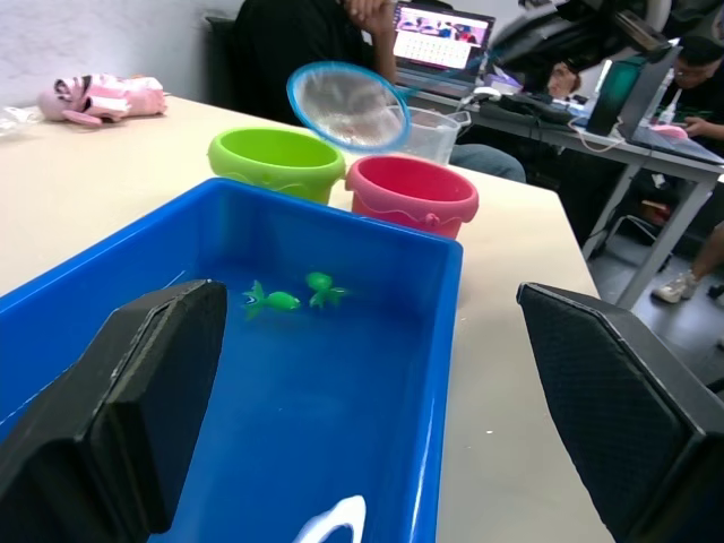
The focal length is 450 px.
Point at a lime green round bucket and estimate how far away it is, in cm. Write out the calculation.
Pixel: (263, 166)
Endpoints: (212, 141), (342, 176)
Span in the image = √((342 - 212)² + (176 - 141)²) = 135 px
Real span ≈ 12.0 cm
Distance = focal length · real span / span in the image = 450 · 12.0 / 135 = 40.0 cm
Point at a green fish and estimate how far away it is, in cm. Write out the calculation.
Pixel: (318, 282)
Endpoints: (313, 290), (346, 290)
Span in the image = 346 - 313 = 33 px
Real span ≈ 2.6 cm
Distance = focal length · real span / span in the image = 450 · 2.6 / 33 = 35.5 cm
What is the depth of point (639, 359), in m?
0.065
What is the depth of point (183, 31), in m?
0.907
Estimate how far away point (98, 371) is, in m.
0.061
